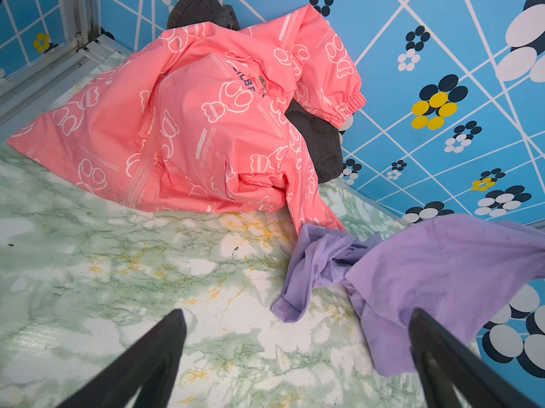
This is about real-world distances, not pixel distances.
How far is point column 464, row 144 located from point column 172, row 305? Tell me briefly. 656 millimetres
How far is point column 172, row 305 from where the picture was taken? Tell me briefly. 333 millimetres, roughly.
Does point column 98, row 82 appear closer to the camera than point column 313, row 284 in this picture? Yes
Give me the range from the camera to point column 464, row 263. Answer in a sentence. I'd say 324 millimetres.
Which is the closer of the two, point column 124, row 273 or point column 464, row 144? Tell me briefly. Point column 124, row 273, by the look of it.
